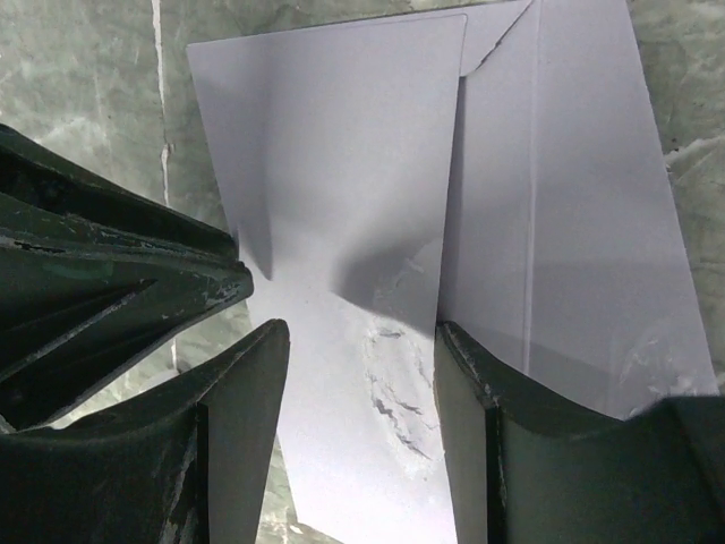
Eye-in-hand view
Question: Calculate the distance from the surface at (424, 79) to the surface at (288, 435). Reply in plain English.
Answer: The distance of the surface at (424, 79) from the surface at (288, 435) is about 0.162 m.

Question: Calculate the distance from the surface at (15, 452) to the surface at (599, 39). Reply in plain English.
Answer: The distance of the surface at (15, 452) from the surface at (599, 39) is about 0.116 m.

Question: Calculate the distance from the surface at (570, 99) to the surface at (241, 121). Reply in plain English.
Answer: The distance of the surface at (570, 99) from the surface at (241, 121) is about 0.100 m.

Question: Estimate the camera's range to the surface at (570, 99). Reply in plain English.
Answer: The surface at (570, 99) is at a depth of 0.106 m.

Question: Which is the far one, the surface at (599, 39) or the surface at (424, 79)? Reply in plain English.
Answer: Between the surface at (599, 39) and the surface at (424, 79), the greater distance from the camera belongs to the surface at (424, 79).

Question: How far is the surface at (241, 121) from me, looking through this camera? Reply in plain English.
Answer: The picture puts the surface at (241, 121) at a depth of 0.159 m.

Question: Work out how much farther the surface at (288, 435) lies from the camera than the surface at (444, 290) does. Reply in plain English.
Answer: Behind the surface at (444, 290), at a greater camera distance, sits the surface at (288, 435), by 0.075 m.

